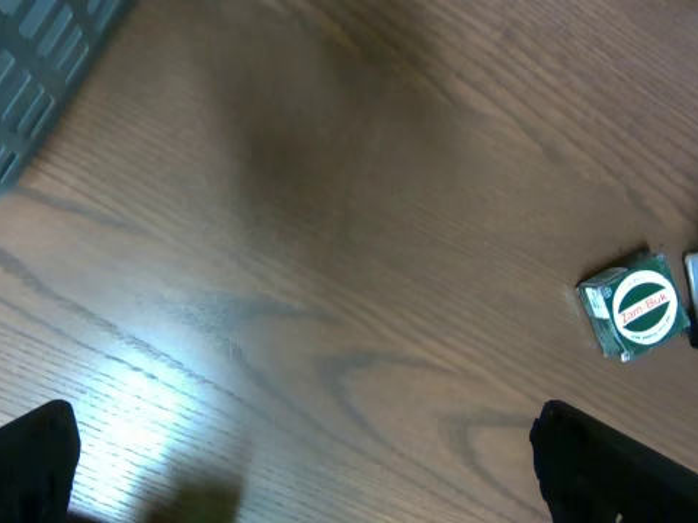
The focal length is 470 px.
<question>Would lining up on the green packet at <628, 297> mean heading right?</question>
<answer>Yes.</answer>
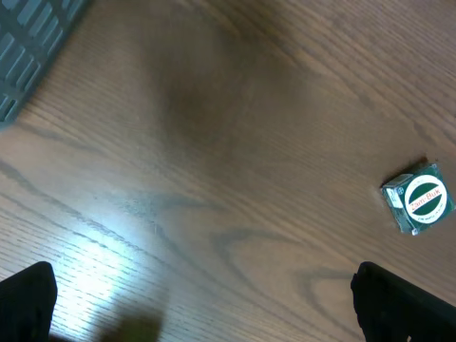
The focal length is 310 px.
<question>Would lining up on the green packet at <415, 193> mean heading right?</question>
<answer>Yes.</answer>
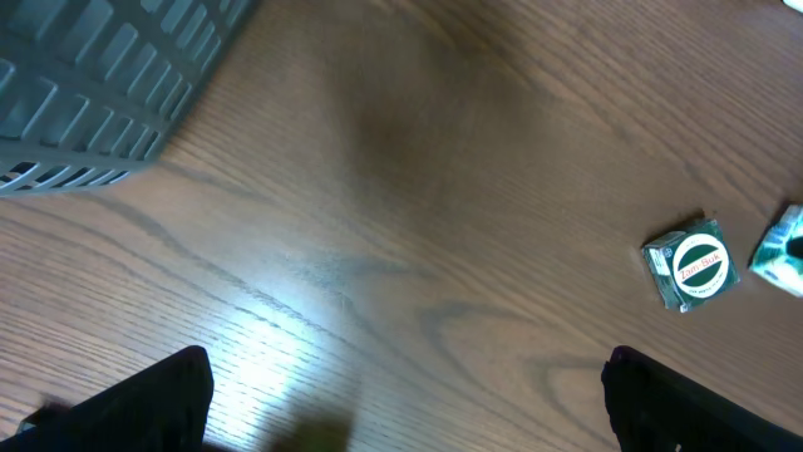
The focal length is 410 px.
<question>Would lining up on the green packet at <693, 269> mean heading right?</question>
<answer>Yes.</answer>
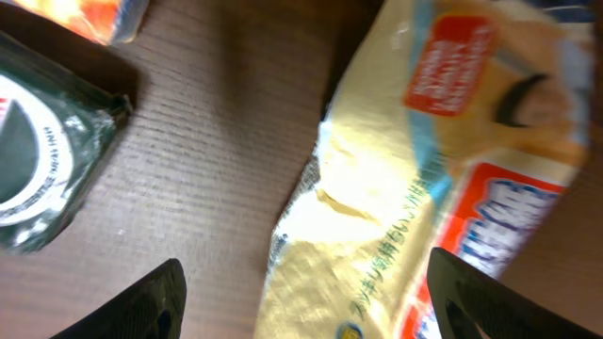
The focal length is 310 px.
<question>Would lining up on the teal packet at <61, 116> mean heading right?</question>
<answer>No.</answer>
